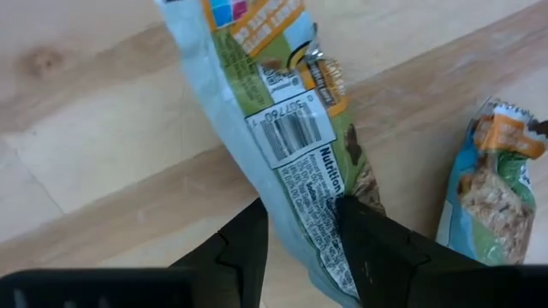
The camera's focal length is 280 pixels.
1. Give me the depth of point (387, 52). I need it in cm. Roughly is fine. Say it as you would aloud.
Ten centimetres
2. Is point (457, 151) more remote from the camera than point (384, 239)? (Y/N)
Y
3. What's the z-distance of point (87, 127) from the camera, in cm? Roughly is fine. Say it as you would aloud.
Eleven centimetres
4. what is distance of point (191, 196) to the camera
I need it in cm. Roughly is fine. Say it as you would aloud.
Twelve centimetres
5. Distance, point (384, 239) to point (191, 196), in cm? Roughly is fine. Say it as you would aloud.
Eight centimetres
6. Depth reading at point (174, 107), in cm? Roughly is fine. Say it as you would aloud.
Eleven centimetres
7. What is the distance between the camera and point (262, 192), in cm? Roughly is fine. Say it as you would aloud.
Nine centimetres
